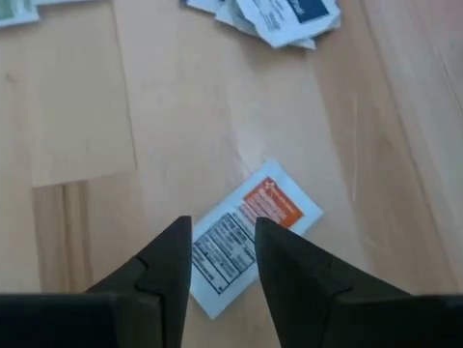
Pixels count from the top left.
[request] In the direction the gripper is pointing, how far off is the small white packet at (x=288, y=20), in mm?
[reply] ~63 millimetres
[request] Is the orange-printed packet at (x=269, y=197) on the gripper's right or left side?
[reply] right
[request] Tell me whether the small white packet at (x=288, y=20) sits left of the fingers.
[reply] no
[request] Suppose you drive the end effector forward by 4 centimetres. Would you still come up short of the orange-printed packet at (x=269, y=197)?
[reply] no
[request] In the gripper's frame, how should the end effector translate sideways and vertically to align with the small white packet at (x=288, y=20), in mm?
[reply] right by 33 millimetres, then up by 70 millimetres
